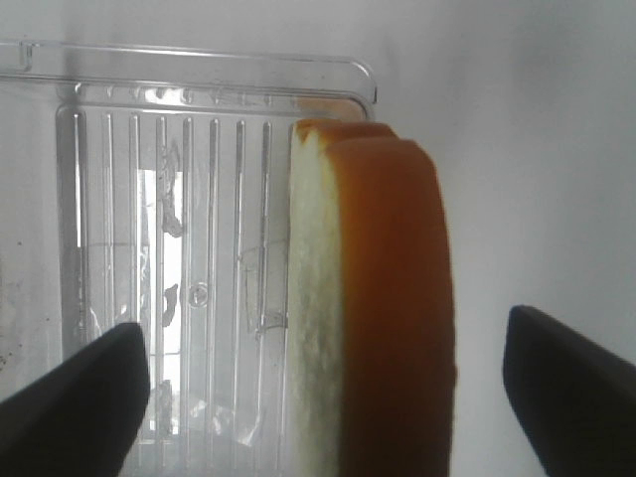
Q: How far is the point seen at (368, 298) from me, looking through this camera? Roughly is fine. Answer in a sentence.
A: The depth of the point seen at (368, 298) is 8 centimeters.
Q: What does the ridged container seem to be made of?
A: clear plastic
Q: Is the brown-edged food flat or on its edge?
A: on its edge
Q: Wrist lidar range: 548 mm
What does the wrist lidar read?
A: 548 mm
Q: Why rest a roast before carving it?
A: Resting helps the meat keep its juices when it is cut.
Q: How far from the camera would you say pixel (450, 210) is? Roughly is fine. Answer in a sentence.
A: From the viewpoint of this photo, pixel (450, 210) is 22 centimeters away.
Q: What's the range from the camera to pixel (262, 80)? Roughly is fine. Answer in a sentence.
A: The distance between the lens and pixel (262, 80) is 17 centimeters.
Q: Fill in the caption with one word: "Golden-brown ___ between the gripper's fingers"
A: Bread
Q: From this vantage point, how far off is pixel (400, 194)? Roughly is fine. Answer in a sentence.
A: Looking through the camera, pixel (400, 194) is about 9 centimeters away.
